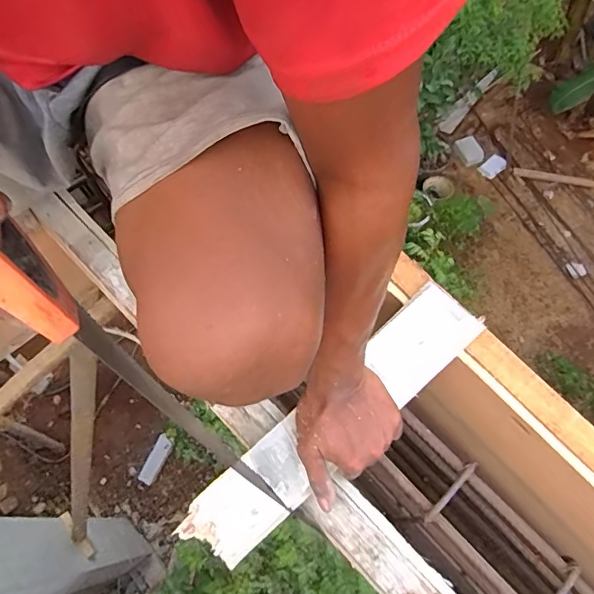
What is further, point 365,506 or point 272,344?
point 365,506

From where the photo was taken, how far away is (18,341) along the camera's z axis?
0.906 m

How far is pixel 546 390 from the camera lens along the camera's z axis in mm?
535

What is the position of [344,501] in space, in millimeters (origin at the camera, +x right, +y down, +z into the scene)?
(52, 223, 525)

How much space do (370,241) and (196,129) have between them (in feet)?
0.440

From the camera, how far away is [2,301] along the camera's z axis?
0.973 feet

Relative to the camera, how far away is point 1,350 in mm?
892

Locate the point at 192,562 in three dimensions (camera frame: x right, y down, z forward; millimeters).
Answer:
(-343, 871, 1575)

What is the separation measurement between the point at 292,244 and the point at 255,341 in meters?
0.064

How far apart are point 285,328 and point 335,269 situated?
0.090 m

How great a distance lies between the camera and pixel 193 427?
2059 millimetres

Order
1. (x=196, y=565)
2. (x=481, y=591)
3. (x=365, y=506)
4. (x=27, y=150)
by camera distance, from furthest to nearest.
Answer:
(x=196, y=565)
(x=481, y=591)
(x=365, y=506)
(x=27, y=150)

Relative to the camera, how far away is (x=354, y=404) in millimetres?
494

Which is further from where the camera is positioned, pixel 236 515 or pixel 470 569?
pixel 470 569

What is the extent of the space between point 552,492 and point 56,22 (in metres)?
0.668

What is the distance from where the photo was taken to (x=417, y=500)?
576 mm

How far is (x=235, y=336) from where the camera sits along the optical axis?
0.834ft

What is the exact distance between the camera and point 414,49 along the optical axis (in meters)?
0.218

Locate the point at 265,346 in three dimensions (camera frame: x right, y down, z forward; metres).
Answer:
(-0.017, 0.027, 0.264)

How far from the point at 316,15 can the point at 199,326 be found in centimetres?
15.4

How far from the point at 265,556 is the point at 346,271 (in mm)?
1448

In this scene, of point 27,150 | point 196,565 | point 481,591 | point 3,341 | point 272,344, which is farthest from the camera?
point 196,565

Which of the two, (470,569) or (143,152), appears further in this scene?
(470,569)
